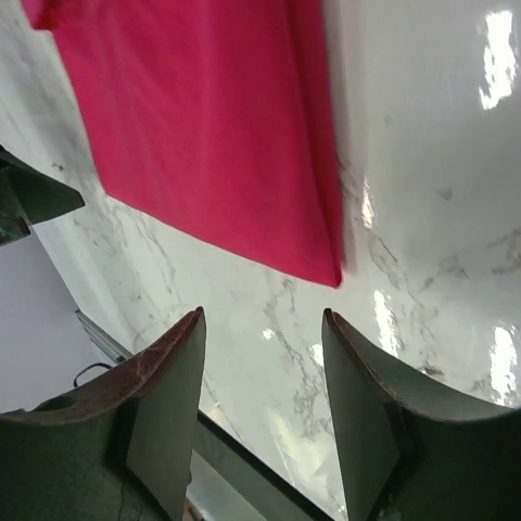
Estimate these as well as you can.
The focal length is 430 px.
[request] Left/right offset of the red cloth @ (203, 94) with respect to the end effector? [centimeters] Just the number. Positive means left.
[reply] +2.1
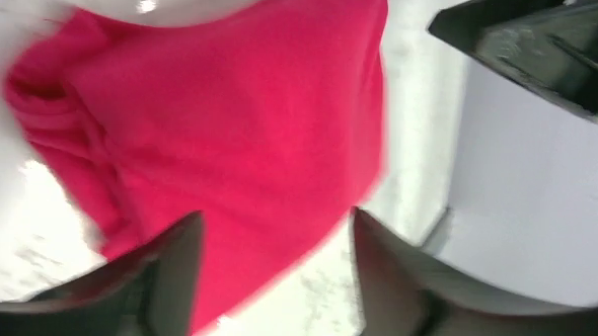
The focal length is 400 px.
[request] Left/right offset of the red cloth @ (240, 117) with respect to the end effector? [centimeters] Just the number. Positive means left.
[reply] +1.7
